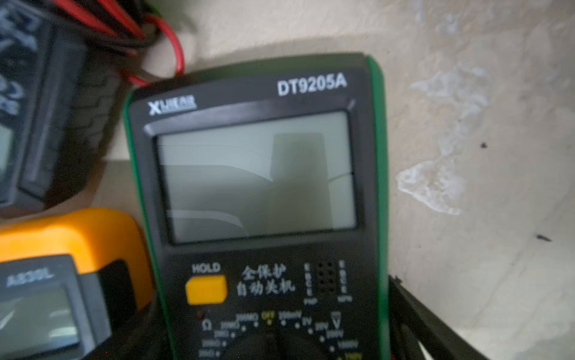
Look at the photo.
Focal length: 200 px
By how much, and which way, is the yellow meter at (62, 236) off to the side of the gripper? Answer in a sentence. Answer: Relative to the jaws, the side-to-side position of the yellow meter at (62, 236) is 76 mm to the left.
